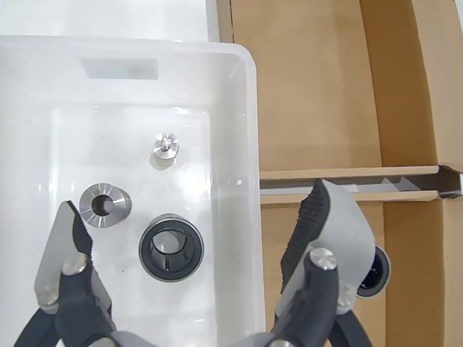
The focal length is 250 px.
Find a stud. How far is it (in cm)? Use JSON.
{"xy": [164, 144], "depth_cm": 22.0}
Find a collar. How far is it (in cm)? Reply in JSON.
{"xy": [105, 203], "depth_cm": 21.6}
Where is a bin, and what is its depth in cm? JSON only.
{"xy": [116, 44], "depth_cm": 17.5}
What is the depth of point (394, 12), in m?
0.271
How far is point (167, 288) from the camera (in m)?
0.259
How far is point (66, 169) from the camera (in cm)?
25.0
